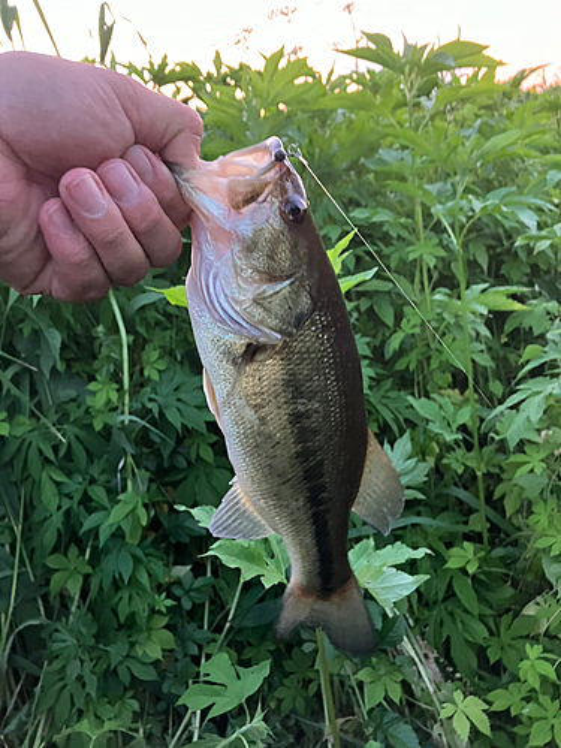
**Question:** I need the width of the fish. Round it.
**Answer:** Approx. 8 centimetres

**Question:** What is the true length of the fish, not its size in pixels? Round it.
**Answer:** Approx. 28 centimetres

